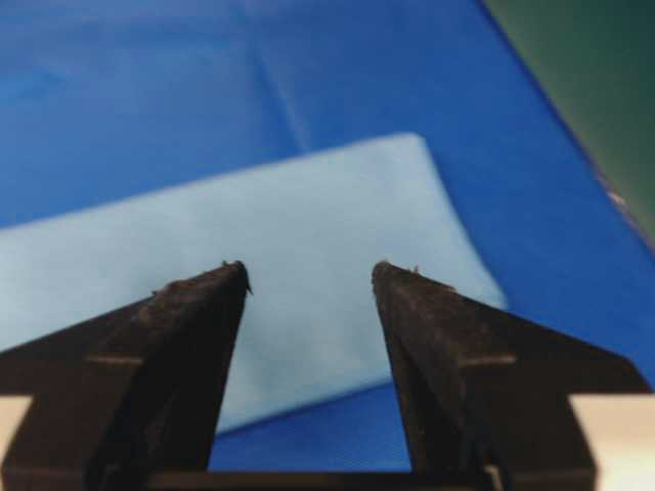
the towel at <256, 236> z distance from camera = 36.6 cm
camera-to-spot at <71, 68> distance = 45.7 cm
lens-to-spot at <91, 20> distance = 48.7 cm
depth to the spot at <103, 234> = 35.2 cm
sensor-to-spot at <625, 348> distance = 33.9 cm
the spot at <91, 20> ↔ the towel at <256, 236> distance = 24.2 cm
the spot at <619, 266> range from camera = 36.8 cm
